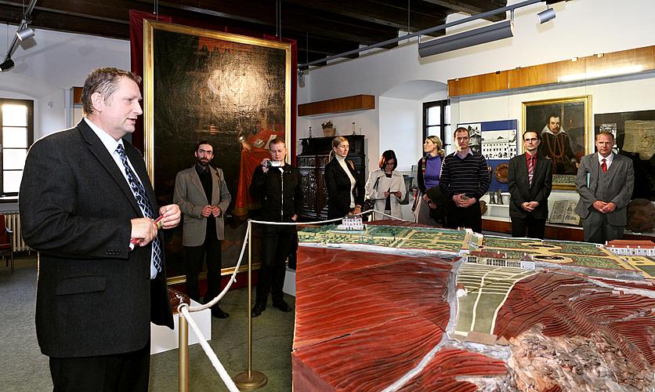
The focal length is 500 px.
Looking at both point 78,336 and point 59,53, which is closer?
point 78,336

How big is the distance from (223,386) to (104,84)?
93.9 inches

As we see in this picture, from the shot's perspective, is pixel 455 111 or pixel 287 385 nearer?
pixel 287 385

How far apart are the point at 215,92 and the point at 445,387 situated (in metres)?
5.51

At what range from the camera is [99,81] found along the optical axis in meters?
2.01

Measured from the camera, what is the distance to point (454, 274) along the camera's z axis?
217 centimetres

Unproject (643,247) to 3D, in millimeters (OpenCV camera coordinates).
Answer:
(1748, 284, 2758)

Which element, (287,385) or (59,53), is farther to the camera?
(59,53)

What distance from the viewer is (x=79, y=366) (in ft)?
6.29

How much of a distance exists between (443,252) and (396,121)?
25.1 ft

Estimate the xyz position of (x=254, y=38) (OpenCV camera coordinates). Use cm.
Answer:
(-94, -202, 641)

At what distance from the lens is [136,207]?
2.04m

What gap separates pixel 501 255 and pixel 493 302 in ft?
3.14

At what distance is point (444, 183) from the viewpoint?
19.6 ft

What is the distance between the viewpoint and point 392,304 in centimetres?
176

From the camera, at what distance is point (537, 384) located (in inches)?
48.7

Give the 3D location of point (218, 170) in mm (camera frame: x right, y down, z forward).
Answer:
(-1249, -293, 5742)

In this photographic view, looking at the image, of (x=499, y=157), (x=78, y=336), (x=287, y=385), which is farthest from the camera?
(x=499, y=157)

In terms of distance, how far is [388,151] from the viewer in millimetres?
6977

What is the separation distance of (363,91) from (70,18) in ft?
17.9

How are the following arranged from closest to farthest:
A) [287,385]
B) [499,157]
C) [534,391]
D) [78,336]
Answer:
[534,391] → [78,336] → [287,385] → [499,157]

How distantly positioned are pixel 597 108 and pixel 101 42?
866 cm

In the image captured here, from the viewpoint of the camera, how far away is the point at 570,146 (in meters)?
5.87
